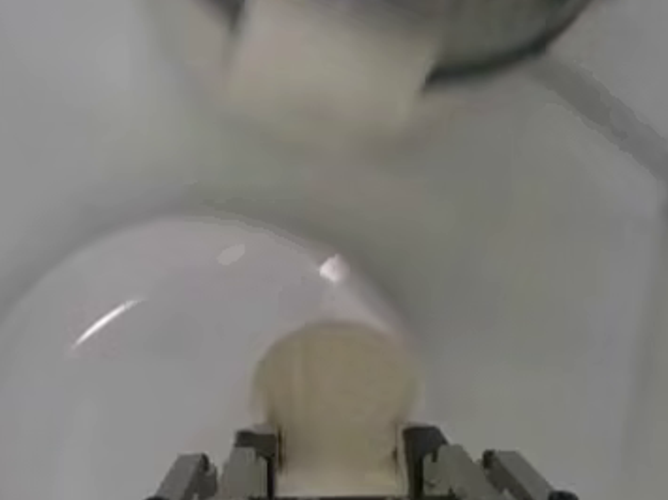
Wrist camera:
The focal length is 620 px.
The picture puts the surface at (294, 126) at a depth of 0.45 meters.
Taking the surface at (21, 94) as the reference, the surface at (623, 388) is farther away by 0.08 meters.
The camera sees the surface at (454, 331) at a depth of 0.46 meters.
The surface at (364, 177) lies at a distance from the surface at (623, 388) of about 0.27 meters.
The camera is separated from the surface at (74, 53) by 0.42 meters.
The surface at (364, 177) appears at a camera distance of 0.46 meters.
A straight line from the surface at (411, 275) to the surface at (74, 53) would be 0.28 meters long.
